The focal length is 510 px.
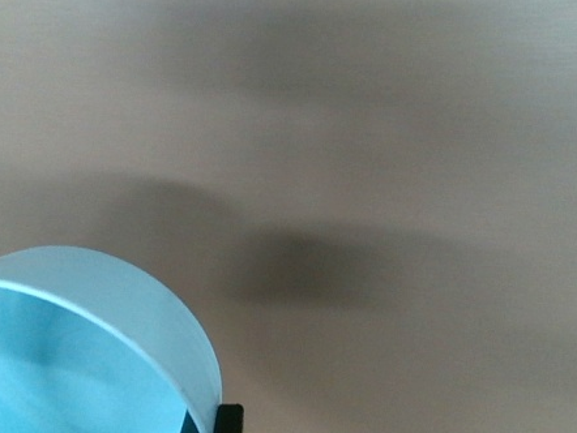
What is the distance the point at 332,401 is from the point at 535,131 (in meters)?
0.16

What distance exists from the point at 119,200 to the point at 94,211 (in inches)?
0.74

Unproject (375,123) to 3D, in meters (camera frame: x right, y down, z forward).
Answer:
(0.035, -0.038, 0.215)

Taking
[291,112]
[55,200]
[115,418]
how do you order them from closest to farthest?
[115,418]
[291,112]
[55,200]

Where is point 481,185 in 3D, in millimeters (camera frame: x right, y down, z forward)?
(78, -12, 212)

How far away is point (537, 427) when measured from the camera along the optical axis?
0.24 meters

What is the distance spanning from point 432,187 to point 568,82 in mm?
60

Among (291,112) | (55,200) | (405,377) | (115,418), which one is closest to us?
(115,418)

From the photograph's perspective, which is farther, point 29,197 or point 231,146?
point 29,197

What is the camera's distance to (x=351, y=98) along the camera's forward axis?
0.703 ft

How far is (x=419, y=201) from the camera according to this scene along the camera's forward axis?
0.22 m

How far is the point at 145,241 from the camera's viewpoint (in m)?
0.27

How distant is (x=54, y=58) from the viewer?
0.24 metres

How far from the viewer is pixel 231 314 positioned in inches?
10.44

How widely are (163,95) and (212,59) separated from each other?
3.0 cm

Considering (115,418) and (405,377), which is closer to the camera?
(115,418)

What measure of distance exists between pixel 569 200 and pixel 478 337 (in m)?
0.07

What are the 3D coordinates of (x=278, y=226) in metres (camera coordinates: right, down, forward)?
(-0.005, 0.005, 0.242)

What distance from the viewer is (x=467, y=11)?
19.4 centimetres

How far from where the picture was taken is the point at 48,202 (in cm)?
27.5

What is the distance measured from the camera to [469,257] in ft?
0.73

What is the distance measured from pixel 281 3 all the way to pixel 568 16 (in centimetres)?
10.4

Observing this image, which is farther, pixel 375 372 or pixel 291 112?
pixel 375 372
